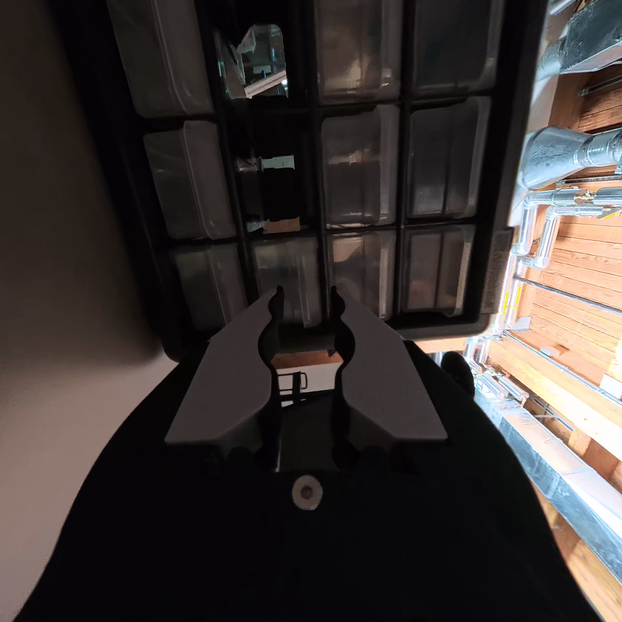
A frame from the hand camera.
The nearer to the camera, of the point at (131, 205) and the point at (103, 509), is the point at (103, 509).
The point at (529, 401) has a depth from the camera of 3.092 metres.
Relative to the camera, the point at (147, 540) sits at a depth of 0.044 metres.
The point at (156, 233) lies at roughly 0.142 metres from the camera.
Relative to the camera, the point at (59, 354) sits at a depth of 0.099 metres.
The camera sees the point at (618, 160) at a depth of 1.638 metres.
